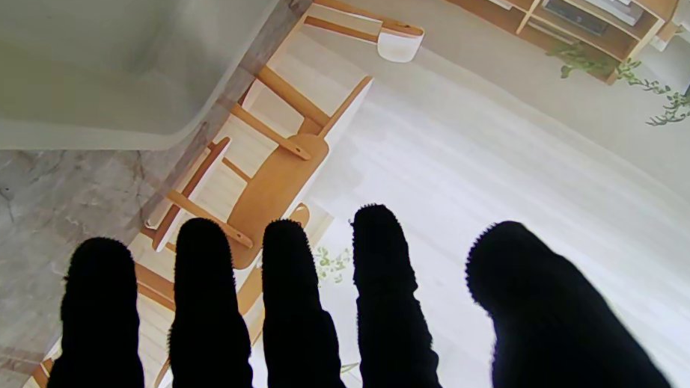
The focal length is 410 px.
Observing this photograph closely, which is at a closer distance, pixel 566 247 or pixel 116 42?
pixel 116 42

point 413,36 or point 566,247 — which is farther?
point 413,36

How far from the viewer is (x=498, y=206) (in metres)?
0.438

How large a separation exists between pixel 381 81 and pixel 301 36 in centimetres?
11.3

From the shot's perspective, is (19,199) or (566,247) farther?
(566,247)

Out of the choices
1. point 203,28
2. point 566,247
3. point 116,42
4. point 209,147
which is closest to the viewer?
point 116,42

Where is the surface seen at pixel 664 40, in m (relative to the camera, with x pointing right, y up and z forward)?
(0.356, 0.171, 0.474)

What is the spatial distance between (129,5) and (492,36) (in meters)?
0.400

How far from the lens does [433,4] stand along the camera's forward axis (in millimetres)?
497

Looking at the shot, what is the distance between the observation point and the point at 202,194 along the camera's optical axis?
1.541ft

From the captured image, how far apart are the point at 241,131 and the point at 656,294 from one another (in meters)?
0.473

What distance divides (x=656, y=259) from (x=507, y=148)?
0.609 ft

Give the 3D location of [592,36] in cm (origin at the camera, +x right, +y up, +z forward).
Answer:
(27.5, 17.5, 47.2)

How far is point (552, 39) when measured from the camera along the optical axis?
1.556 ft

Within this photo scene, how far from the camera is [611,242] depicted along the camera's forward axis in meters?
0.426

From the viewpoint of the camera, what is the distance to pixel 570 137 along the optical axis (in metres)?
0.449

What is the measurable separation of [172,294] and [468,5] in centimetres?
47.5

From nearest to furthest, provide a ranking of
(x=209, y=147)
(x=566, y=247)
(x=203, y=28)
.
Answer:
(x=203, y=28), (x=566, y=247), (x=209, y=147)

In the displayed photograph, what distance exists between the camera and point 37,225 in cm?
25.3

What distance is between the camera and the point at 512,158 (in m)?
0.448

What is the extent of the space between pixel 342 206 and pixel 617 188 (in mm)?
289

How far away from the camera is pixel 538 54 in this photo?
471 millimetres

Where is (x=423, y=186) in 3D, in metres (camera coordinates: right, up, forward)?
(0.084, 0.007, 0.447)
